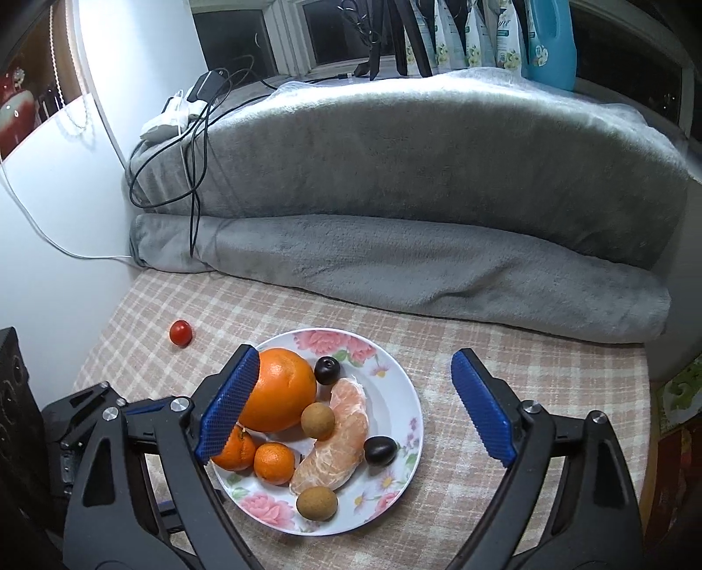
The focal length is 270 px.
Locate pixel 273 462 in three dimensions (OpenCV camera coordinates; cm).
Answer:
(-5.8, 13.5, 15.6)

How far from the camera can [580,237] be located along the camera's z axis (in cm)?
18.8

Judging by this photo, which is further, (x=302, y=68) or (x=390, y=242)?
(x=302, y=68)

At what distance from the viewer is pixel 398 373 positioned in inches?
7.76

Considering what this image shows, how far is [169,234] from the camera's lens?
0.393 meters

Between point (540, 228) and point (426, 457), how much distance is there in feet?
0.730

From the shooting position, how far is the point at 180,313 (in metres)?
0.331

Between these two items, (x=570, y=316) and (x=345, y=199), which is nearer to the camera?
(x=570, y=316)

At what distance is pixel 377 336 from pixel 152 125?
48.5 cm

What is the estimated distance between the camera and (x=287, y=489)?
160mm

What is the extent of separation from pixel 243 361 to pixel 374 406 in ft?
0.453

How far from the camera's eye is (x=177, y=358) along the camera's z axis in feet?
0.919

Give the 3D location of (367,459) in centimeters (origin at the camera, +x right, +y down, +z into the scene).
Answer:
(1.0, 12.7, 15.6)

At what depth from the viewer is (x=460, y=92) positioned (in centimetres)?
16.0

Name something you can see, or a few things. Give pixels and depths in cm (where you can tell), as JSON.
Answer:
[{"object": "cherry tomato", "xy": [180, 334], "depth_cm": 28.1}, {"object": "floral plate", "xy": [407, 394], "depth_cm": 18.5}, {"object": "folded grey blanket", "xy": [417, 196], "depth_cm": 23.7}, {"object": "blue bottle", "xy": [550, 42]}]

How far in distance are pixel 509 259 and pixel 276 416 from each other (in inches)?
8.95

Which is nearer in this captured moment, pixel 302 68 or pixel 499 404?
pixel 499 404

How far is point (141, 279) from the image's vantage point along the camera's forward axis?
0.415m
